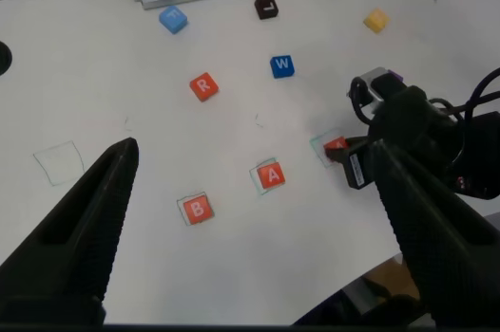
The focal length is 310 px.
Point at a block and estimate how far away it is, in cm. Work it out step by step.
Location: (172, 18)
Edges: (164, 10), (181, 27)
Apparent span = sqrt((181 - 164)^2 + (27 - 10)^2) = 24 px
Physical span ≈ 3.5 cm
Depth = focal length * physical span / apparent span = 310 * 3.5 / 24 = 45.2 cm
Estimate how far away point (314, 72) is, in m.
0.493
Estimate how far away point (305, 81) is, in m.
0.487
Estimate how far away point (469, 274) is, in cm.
7.6
